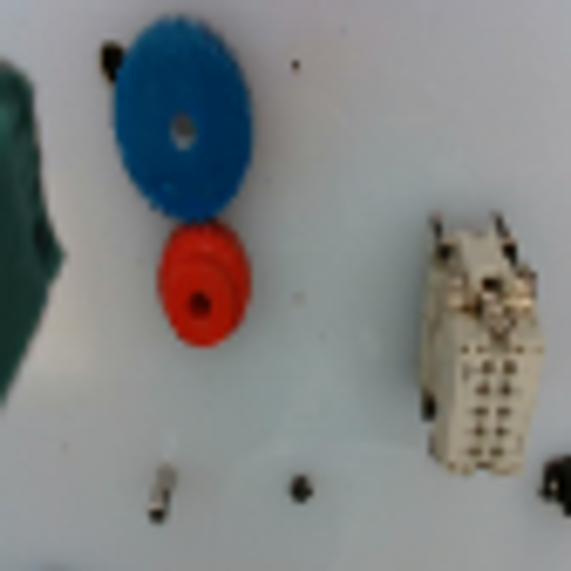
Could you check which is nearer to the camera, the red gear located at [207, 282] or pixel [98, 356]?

the red gear located at [207, 282]

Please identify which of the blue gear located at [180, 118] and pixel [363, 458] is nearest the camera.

the blue gear located at [180, 118]

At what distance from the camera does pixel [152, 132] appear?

approx. 25.8 cm

